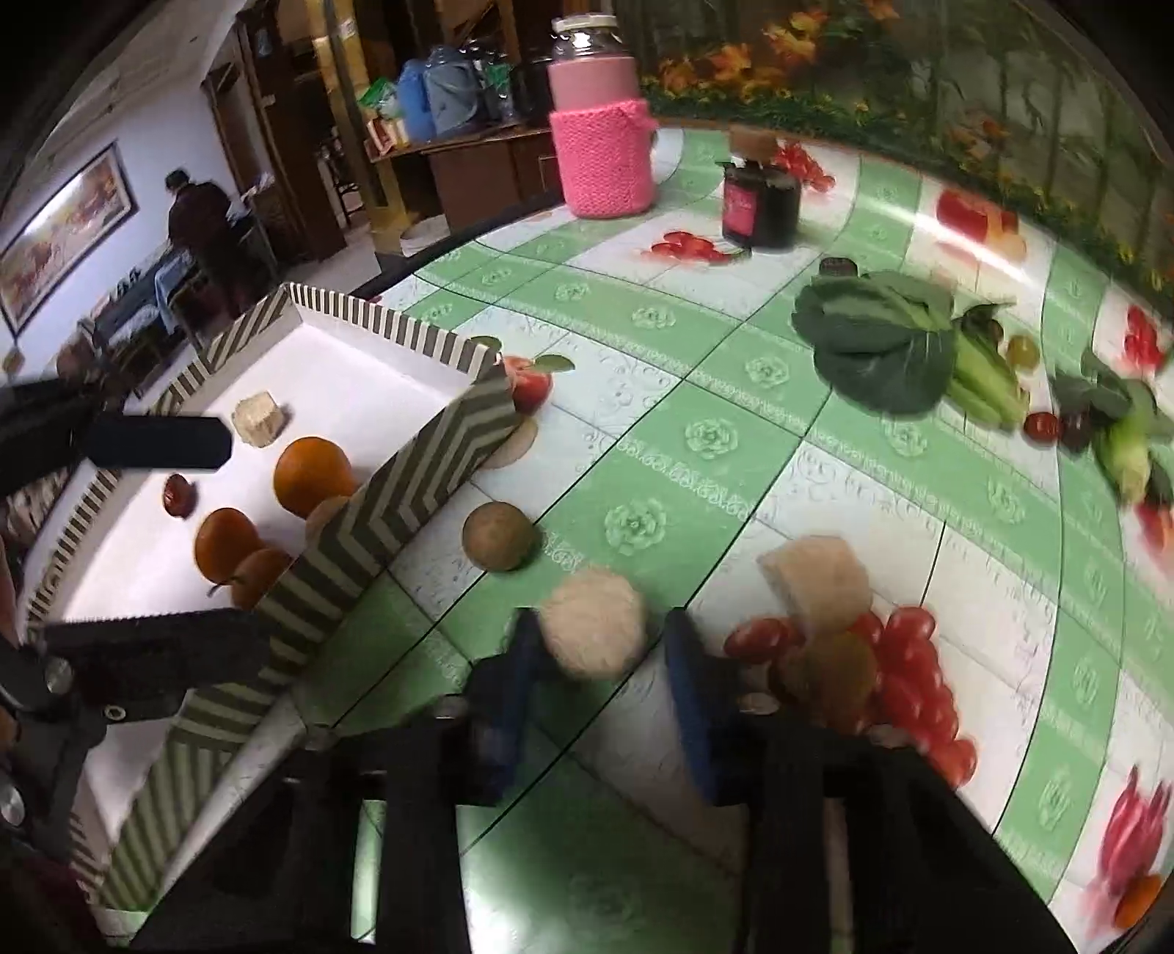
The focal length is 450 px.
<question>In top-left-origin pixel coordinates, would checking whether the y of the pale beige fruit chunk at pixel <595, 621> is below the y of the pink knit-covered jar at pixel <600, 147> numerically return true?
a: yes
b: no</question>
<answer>b</answer>
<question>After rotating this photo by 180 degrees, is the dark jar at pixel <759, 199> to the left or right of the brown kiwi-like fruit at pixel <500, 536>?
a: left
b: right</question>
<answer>a</answer>
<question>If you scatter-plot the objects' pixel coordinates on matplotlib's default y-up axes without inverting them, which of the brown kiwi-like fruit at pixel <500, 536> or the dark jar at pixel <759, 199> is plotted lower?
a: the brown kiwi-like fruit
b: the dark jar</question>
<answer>b</answer>
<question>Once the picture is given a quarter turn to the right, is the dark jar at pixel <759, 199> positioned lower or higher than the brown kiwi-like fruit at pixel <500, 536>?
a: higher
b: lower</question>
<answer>b</answer>
